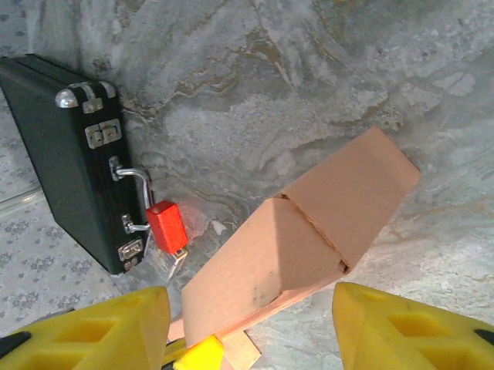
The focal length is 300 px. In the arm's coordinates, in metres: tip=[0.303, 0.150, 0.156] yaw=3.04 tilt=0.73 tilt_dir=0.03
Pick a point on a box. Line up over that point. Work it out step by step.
Box: pixel (324, 223)
Going straight down, the gripper lands at: (302, 250)
Gap right in the picture ≈ 0.000 m
Gap up in the picture ≈ 0.003 m
Picture right, in the arm's axes = (cos(yaw), sin(yaw)) = (cos(3.04), sin(3.04)) = (-0.995, 0.101)
Picture up, in the arm's axes = (-sin(yaw), cos(yaw)) = (-0.101, -0.995)
Move = gap right * picture right + gap up * picture up = 0.000 * (-0.995, 0.101) + 0.003 * (-0.101, -0.995) = (0.000, -0.003) m
Target = tip + move = (0.303, 0.150) + (0.000, -0.003) = (0.303, 0.147) m
Distance to move = sqrt(0.000^2 + (-0.003)^2) = 0.003 m
Already lined up (within 0.02 m)? 0.003 < 0.02, so yes
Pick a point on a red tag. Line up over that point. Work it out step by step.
Red tag: pixel (166, 225)
Going straight down, the gripper lands at: (302, 250)
Gap right in the picture ≈ -0.233 m
Gap up in the picture ≈ -0.149 m (measured in the arm's xy plane; from this camera angle, the point appears above the landing spot)
Picture right, in the arm's axes = (cos(yaw), sin(yaw)) = (cos(3.04), sin(3.04)) = (-0.995, 0.101)
Picture up, in the arm's axes = (-sin(yaw), cos(yaw)) = (-0.101, -0.995)
Move = gap right * picture right + gap up * picture up = -0.233 * (-0.995, 0.101) + (-0.149) * (-0.101, -0.995) = (0.247, 0.125) m
Target = tip + move = (0.303, 0.150) + (0.247, 0.125) = (0.550, 0.275) m
Distance to move = sqrt(0.247^2 + 0.125^2) = 0.277 m
Already lined up (within 0.02 m)? 0.277 >= 0.02, so no
